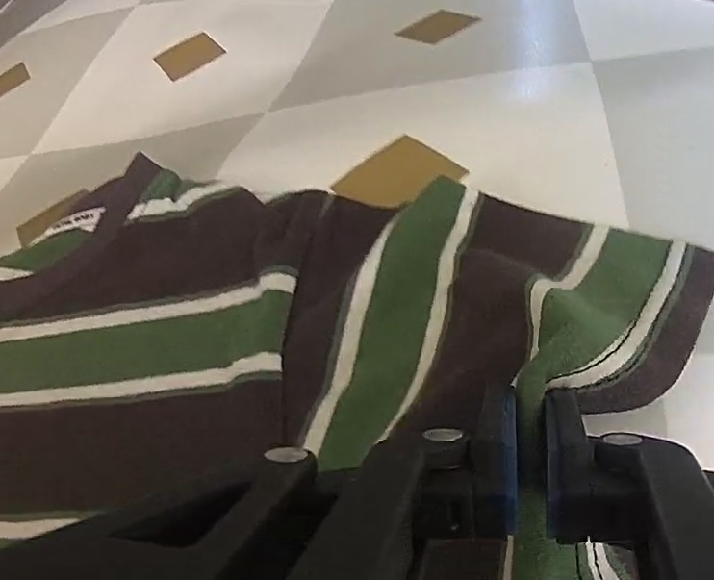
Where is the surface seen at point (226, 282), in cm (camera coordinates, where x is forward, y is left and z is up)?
(26.3, 4.9, 0.2)

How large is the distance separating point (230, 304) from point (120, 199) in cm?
8.9

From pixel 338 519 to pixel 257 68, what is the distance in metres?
0.41

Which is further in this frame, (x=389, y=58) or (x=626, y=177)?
(x=389, y=58)

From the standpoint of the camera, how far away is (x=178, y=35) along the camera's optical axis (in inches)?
19.61

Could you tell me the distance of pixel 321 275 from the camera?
25.3 centimetres

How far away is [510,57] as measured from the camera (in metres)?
0.37

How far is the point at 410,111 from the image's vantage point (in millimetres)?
323

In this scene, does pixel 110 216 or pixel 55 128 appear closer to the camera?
pixel 110 216

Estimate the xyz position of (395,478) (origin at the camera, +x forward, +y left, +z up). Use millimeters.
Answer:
(86, -4, -23)

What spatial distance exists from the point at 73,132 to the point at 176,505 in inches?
16.17

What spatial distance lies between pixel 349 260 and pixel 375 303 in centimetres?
2.4

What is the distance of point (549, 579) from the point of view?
137 millimetres

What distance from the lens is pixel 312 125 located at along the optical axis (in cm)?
34.0

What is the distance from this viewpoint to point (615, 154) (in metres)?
0.27

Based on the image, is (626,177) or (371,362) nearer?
(371,362)

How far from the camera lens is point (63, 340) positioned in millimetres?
267

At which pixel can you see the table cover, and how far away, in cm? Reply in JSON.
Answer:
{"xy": [516, 28], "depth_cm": 39.9}
